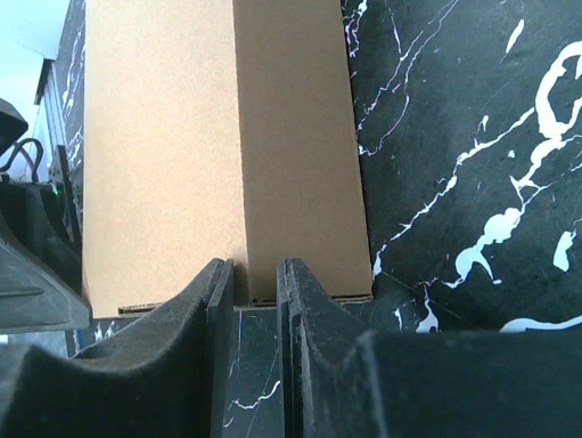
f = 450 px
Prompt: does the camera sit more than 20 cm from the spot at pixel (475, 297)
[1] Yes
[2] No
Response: 2

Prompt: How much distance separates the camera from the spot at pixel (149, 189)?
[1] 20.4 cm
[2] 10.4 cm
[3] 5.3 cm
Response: 1

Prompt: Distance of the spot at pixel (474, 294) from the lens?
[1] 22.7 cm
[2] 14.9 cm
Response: 2

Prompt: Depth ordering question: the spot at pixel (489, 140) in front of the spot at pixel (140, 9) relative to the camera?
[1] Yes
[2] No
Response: 1

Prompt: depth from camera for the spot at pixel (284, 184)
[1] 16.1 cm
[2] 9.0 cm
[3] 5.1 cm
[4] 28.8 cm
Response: 1

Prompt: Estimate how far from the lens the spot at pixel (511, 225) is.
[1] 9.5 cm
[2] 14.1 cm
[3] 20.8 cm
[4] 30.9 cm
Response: 2

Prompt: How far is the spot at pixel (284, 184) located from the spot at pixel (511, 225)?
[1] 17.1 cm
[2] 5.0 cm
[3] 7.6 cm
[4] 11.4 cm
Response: 3

